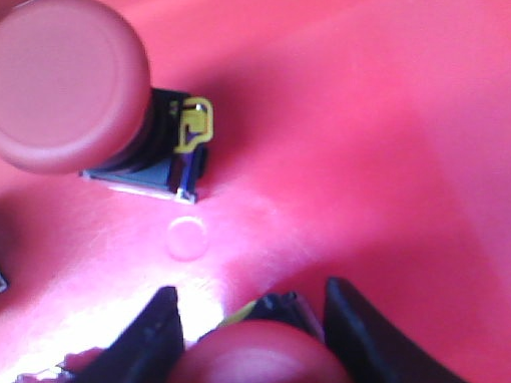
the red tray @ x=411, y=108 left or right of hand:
right
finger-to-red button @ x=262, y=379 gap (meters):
0.03
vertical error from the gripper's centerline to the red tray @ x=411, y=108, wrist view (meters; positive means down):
-0.04
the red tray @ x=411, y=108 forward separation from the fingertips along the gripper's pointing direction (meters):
0.07
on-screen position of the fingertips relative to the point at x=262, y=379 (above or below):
above
